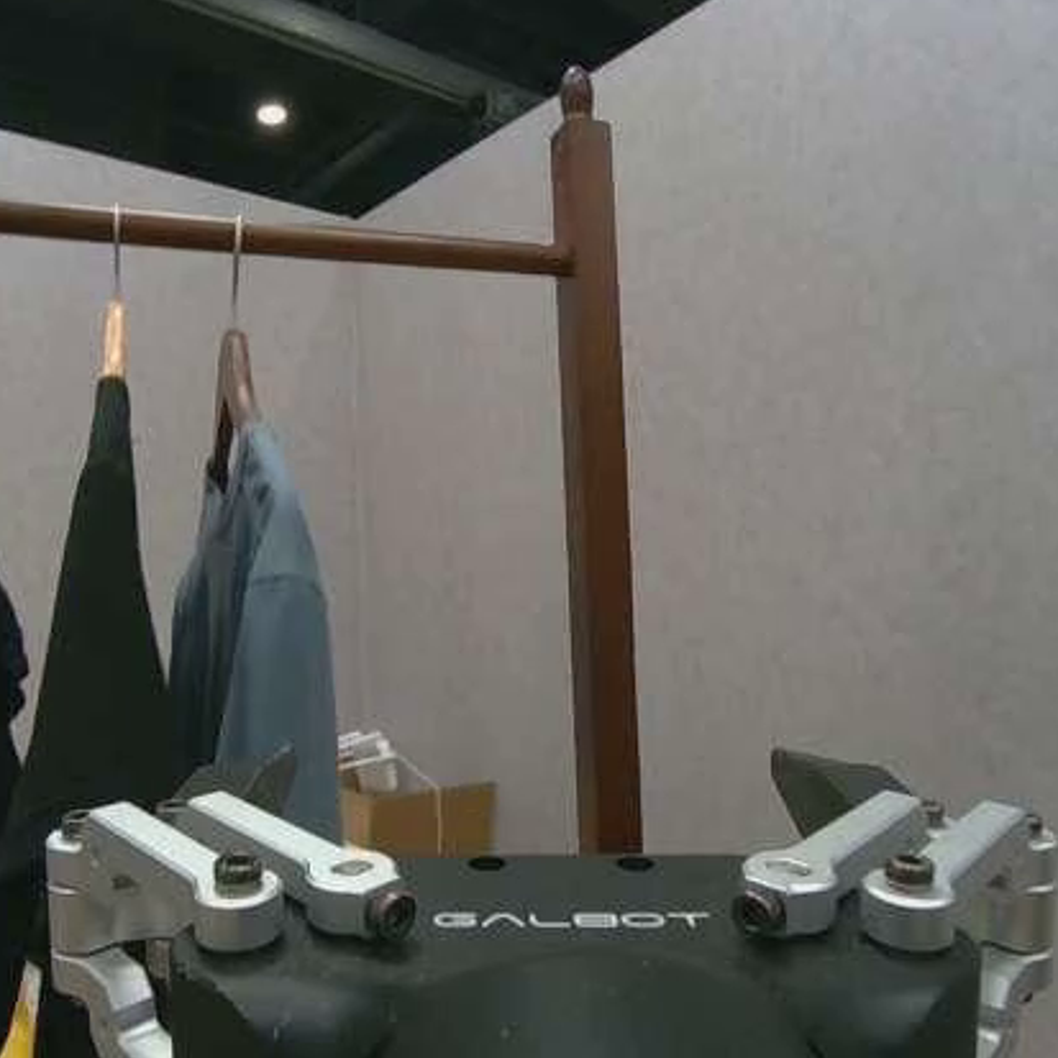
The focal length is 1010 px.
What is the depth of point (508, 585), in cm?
215.2
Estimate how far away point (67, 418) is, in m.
2.224
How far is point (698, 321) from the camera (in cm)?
174.6
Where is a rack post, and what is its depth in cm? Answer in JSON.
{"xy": [582, 147], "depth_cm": 76.0}
